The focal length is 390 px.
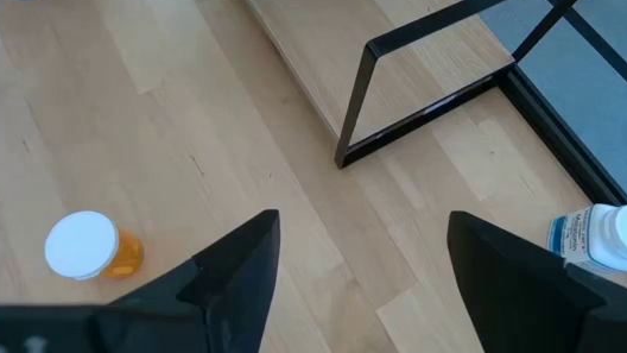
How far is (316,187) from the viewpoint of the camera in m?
0.361

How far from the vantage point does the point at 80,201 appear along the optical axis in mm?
344

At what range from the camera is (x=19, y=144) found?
35.7cm

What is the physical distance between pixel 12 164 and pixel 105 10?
18.6 cm

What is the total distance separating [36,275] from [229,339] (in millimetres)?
333

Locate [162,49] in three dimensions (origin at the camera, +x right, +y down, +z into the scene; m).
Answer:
(-0.158, -0.133, 0.402)

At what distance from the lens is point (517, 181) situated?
1.221ft

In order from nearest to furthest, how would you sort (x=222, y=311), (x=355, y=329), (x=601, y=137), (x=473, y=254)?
(x=222, y=311)
(x=473, y=254)
(x=355, y=329)
(x=601, y=137)

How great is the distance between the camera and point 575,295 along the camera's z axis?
61 mm

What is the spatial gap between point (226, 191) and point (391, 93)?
175 millimetres

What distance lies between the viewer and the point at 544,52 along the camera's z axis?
145.2 centimetres

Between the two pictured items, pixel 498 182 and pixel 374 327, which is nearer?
pixel 374 327

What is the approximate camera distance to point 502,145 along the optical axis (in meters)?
0.386

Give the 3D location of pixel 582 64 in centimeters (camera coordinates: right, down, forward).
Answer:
(105.6, -43.8, 144.5)

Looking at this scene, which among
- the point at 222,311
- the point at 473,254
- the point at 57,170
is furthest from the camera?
the point at 57,170

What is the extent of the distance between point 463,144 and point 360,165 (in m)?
0.110

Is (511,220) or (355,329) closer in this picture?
(355,329)

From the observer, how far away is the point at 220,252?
7.8cm

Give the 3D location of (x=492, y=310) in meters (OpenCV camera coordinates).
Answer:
(0.039, 0.029, 0.083)

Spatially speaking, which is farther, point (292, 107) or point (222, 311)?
point (292, 107)

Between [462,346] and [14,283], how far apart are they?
372mm

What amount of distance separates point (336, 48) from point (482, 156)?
18.0 centimetres

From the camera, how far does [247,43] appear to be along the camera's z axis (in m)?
0.411
